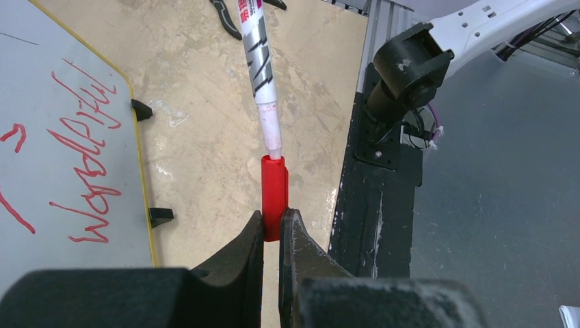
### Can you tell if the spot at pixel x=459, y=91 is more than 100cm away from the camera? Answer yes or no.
No.

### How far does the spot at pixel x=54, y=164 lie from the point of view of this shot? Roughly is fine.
About 23cm.

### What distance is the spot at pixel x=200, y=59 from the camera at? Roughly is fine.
46cm from the camera.

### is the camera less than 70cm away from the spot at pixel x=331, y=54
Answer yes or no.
Yes.

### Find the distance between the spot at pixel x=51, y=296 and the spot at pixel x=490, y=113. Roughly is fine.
approx 65cm

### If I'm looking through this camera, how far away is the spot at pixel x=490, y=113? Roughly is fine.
Somewhere near 54cm.

